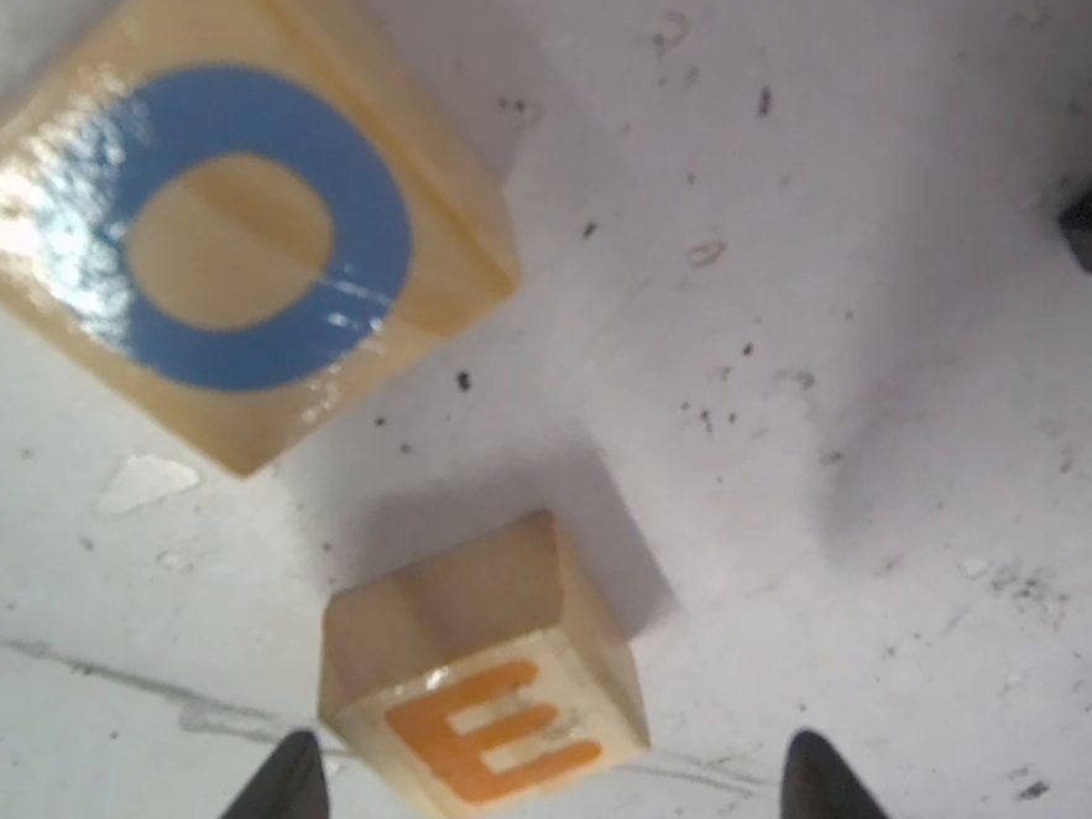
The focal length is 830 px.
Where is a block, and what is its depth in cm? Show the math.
Position in the image: (225, 208)
Edges: (78, 45), (381, 382)
Span in the image = sqrt((381 - 78)**2 + (382 - 45)**2) = 453 px
Real span ~ 2.9 cm
Depth = focal length * real span / span in the image = 830 * 2.9 / 453 = 5.3 cm
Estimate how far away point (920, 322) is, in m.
0.091
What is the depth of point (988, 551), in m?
0.116
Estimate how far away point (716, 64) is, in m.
0.071
